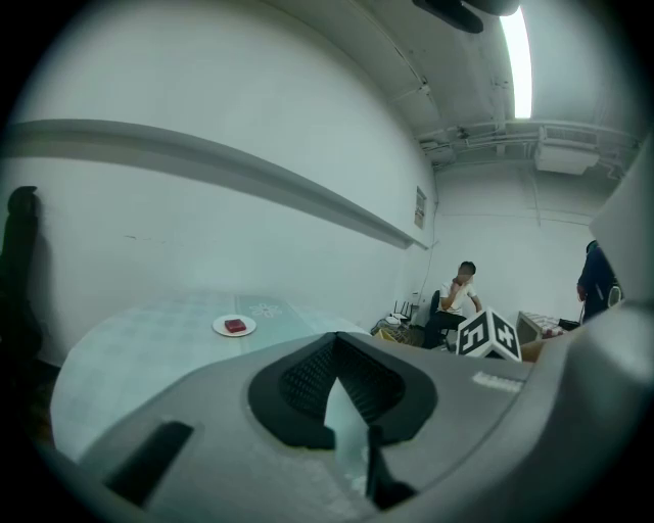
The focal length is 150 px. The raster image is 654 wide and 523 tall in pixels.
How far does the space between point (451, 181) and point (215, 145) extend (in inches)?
125.54

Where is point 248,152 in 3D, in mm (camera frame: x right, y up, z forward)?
(-406, 543, 630)

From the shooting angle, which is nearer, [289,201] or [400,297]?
[289,201]

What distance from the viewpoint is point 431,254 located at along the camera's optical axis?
92.08 inches

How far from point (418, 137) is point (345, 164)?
1.766m

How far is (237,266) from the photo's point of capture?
81.9 centimetres

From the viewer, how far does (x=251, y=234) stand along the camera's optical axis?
852 mm

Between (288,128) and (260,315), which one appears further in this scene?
(288,128)

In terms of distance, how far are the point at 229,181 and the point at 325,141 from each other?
0.663 metres

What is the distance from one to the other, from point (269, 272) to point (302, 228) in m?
0.379

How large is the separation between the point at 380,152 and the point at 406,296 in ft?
6.685

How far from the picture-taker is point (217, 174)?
679 millimetres

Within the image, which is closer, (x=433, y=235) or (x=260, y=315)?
(x=260, y=315)

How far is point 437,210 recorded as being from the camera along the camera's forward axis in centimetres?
228.7

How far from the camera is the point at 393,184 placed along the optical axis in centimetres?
143.4

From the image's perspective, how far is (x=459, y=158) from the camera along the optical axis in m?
1.853

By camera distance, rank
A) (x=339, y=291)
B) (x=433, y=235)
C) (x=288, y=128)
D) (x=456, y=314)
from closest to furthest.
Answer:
(x=288, y=128)
(x=339, y=291)
(x=456, y=314)
(x=433, y=235)

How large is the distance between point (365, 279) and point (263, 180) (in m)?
1.261

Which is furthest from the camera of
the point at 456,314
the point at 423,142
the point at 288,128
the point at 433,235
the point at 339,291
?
the point at 433,235

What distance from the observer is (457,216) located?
2.047m

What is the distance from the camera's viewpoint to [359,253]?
1.449 meters

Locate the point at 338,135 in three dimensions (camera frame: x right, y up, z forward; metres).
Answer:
(0.066, 0.912, 0.939)

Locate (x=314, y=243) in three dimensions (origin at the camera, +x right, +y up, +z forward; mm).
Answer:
(-114, 126, 1132)
